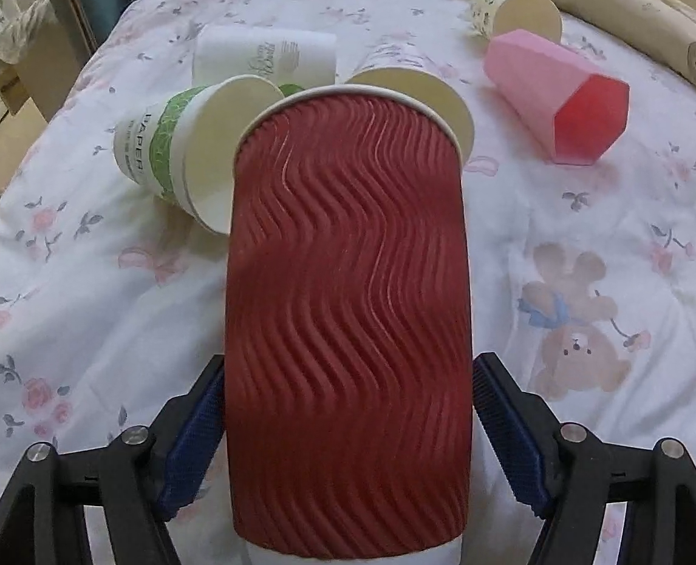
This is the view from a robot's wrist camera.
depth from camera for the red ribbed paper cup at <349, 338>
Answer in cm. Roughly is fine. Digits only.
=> 8
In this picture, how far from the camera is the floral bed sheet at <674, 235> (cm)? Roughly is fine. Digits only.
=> 16
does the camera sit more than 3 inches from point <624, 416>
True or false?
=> True
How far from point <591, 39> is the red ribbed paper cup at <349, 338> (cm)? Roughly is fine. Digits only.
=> 39
